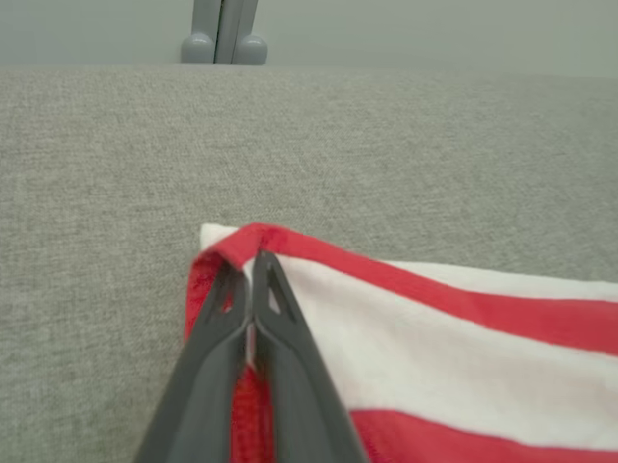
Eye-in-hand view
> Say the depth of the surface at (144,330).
9.5 cm
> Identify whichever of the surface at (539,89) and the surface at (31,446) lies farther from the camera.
the surface at (539,89)
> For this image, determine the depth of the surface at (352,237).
13.8 cm
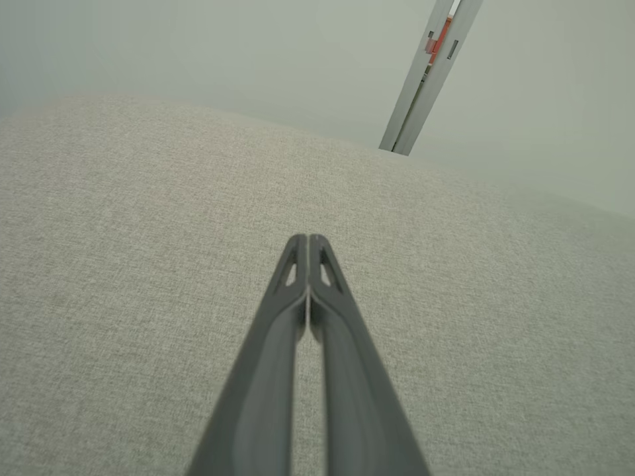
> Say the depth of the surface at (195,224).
23.4 cm
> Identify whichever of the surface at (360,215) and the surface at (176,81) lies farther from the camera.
the surface at (176,81)
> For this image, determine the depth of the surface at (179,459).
13.8 cm
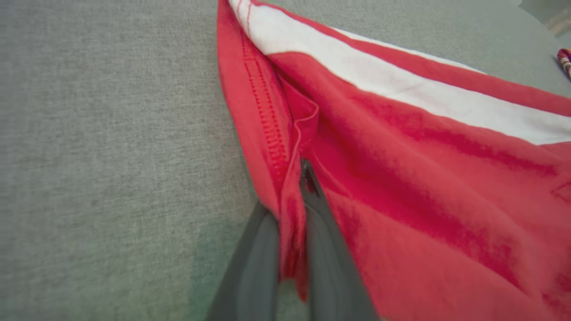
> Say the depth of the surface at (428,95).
13.9 cm
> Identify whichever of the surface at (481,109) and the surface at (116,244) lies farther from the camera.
the surface at (481,109)
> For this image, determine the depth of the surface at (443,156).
12.6 cm
